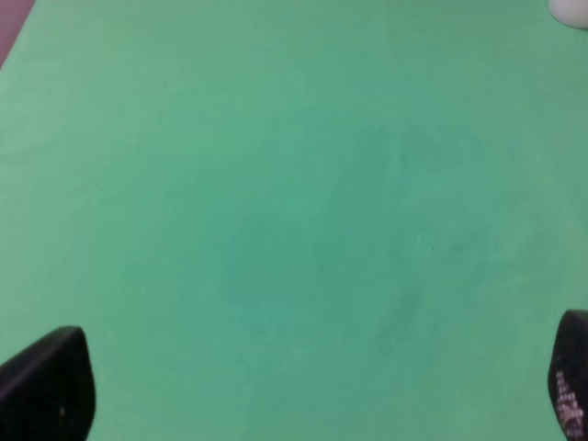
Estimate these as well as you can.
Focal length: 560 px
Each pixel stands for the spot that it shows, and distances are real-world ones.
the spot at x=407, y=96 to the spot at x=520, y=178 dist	11.1 centimetres.
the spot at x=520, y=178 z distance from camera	43.1 centimetres.
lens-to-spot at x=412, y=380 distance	34.8 centimetres.
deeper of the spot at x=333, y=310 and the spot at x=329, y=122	The spot at x=329, y=122.
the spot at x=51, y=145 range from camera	41.5 centimetres.
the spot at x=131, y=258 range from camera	37.5 centimetres.
